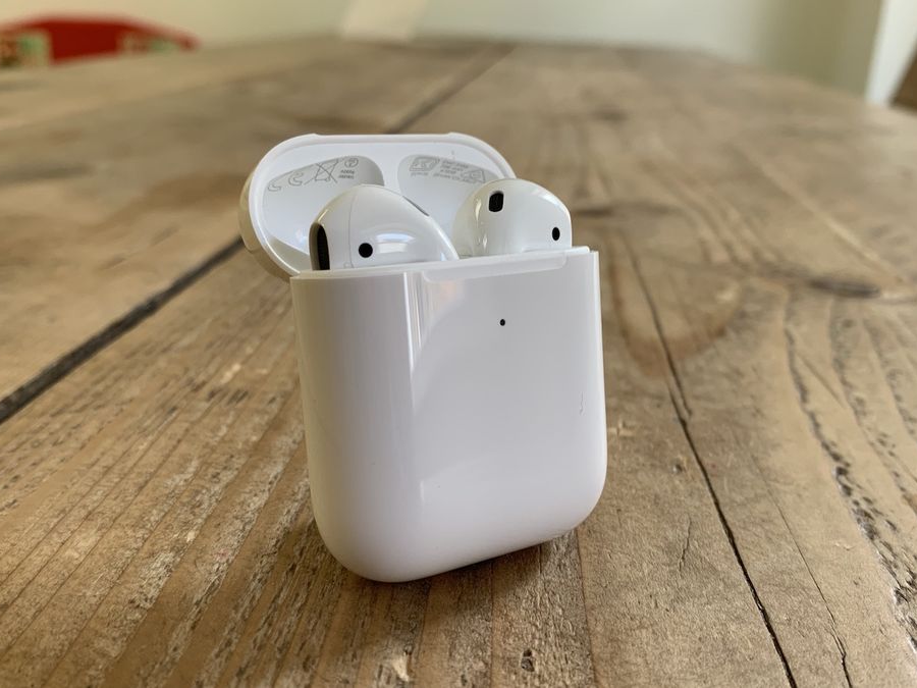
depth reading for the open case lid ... 0.217m
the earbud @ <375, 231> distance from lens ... 0.190m
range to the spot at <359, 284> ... 0.183m
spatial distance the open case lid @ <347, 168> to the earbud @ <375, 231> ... 0.030m
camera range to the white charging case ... 0.190m
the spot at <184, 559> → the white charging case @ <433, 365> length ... 0.050m
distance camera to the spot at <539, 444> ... 0.201m
